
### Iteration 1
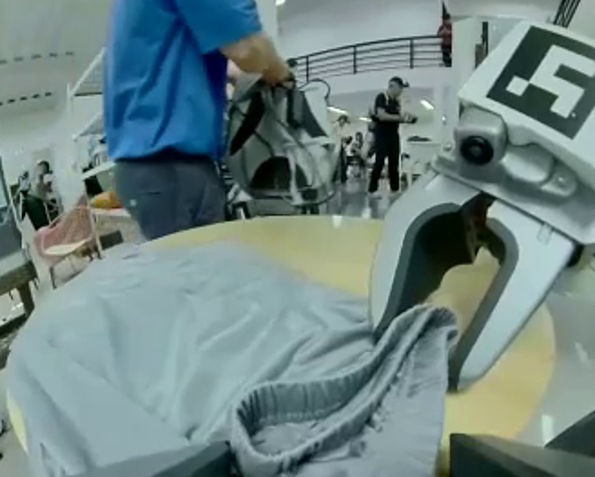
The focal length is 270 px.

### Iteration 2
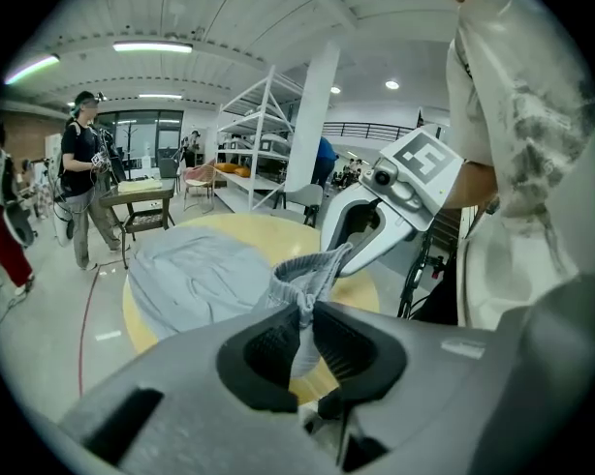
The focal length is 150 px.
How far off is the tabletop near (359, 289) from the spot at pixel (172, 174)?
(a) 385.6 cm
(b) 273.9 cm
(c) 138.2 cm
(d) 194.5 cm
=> a
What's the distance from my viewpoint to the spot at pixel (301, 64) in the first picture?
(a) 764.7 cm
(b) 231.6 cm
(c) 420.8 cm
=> a
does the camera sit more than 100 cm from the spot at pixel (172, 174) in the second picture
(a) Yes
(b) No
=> a
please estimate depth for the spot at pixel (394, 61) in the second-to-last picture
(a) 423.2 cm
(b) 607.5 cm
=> b
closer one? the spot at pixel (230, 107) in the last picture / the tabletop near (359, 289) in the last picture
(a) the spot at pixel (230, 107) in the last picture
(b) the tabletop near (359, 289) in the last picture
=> b
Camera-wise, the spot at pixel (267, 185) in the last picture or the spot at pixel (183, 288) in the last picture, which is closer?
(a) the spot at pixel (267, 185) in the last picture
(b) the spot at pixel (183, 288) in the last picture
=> b
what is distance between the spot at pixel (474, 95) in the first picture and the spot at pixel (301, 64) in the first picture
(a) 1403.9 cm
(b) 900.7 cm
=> b
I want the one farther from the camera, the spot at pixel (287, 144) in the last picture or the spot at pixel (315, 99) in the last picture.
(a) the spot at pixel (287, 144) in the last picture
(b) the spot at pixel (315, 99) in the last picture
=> a
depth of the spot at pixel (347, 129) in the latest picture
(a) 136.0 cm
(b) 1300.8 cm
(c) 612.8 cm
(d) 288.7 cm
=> c
